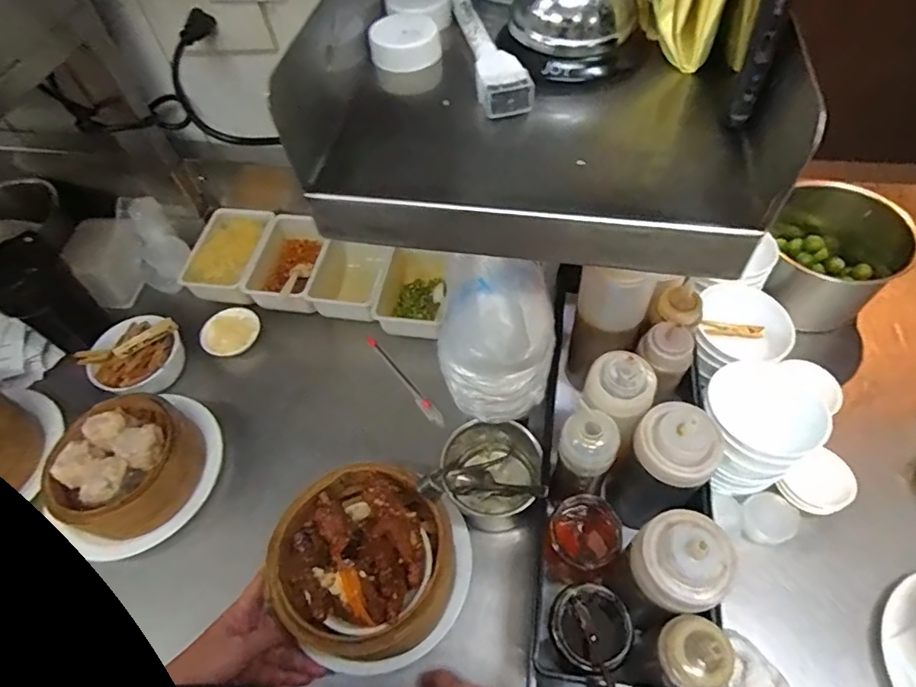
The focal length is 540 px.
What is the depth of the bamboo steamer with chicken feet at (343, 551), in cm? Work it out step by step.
Edges: (359, 462), (359, 660)
Physical size ≈ 18.4 cm
Size in pixels = 660 - 462 = 198 px
Distance from the camera = focal length × physical size / size in pixels = 540 × 18.4 / 198 = 50.2 cm
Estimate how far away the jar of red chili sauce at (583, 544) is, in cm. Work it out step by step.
Edges: (583, 494), (583, 581)
Physical size ≈ 8.3 cm
Size in pixels = 581 - 494 = 87 px
Distance from the camera = focal length × physical size / size in pixels = 540 × 8.3 / 87 = 51.5 cm
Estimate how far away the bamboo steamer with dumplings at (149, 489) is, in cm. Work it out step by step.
Edges: (44, 466), (204, 466)
Physical size ≈ 17.1 cm
Size in pixels = 204 - 44 = 160 px
Distance from the camera = focal length × physical size / size in pixels = 540 × 17.1 / 160 = 57.7 cm
